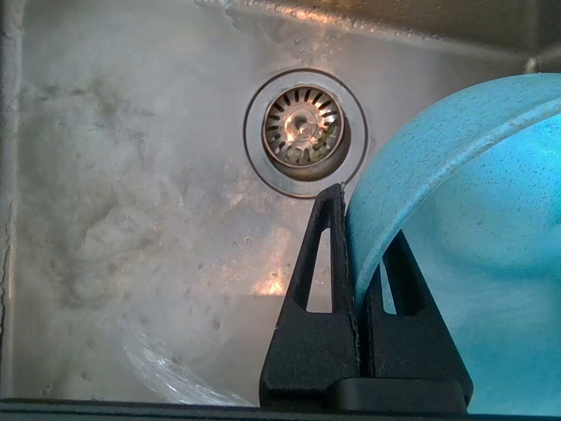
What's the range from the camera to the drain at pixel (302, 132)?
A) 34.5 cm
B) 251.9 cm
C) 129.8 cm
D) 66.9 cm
A
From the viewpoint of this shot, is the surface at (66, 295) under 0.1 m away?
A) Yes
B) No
B
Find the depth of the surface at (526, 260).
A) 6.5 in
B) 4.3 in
A
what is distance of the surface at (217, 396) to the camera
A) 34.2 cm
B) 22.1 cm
A
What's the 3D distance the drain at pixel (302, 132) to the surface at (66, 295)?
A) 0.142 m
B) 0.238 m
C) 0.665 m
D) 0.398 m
B
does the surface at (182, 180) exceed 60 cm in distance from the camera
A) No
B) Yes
A
